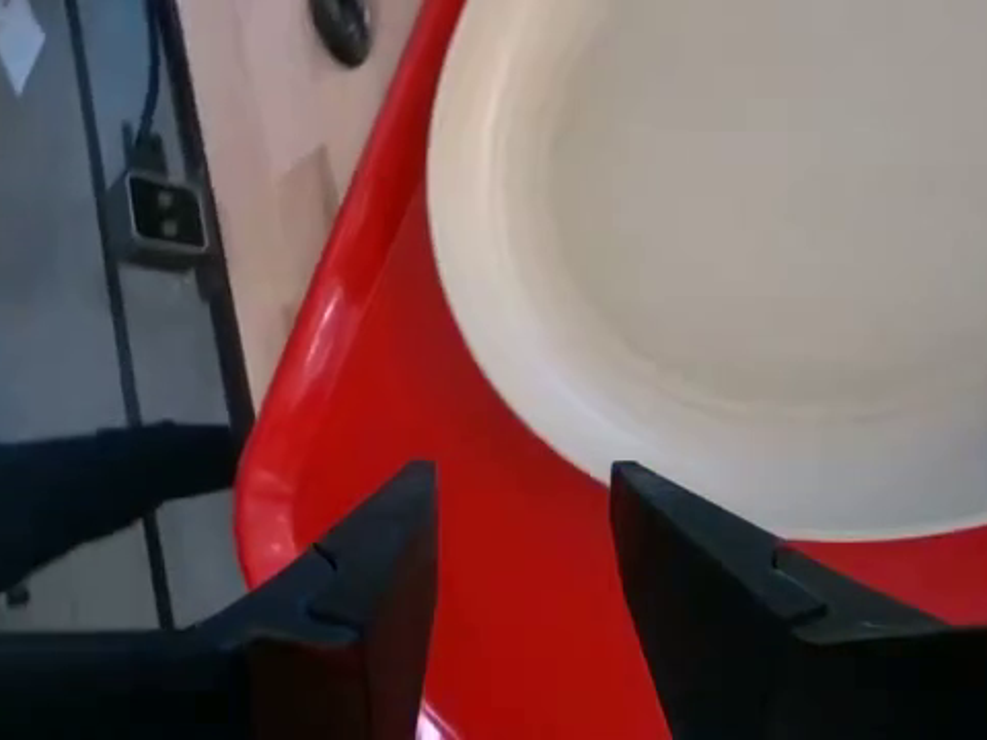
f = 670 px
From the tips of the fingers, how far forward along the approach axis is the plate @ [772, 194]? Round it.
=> 0.13 meters
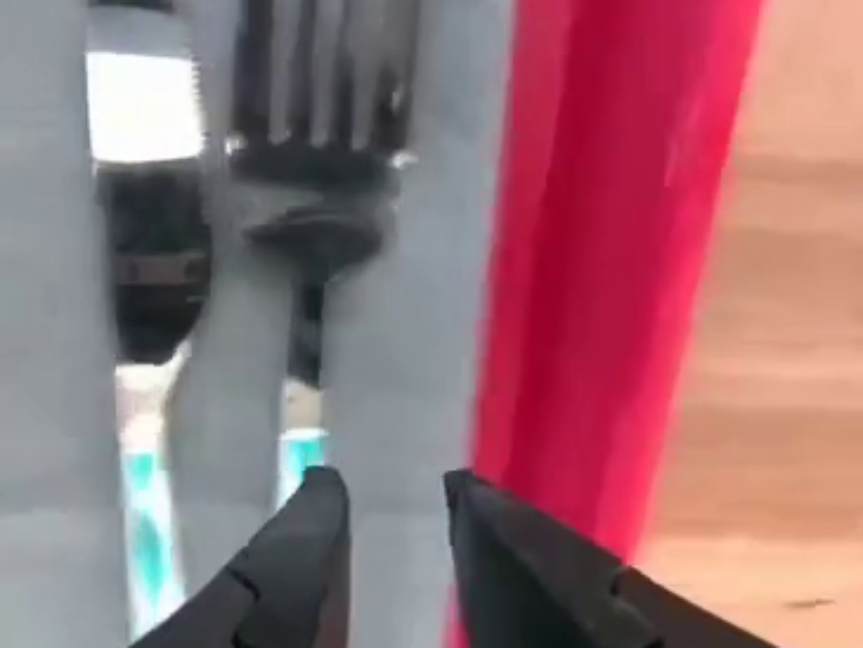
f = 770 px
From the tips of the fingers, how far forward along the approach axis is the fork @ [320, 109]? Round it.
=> 0.03 meters
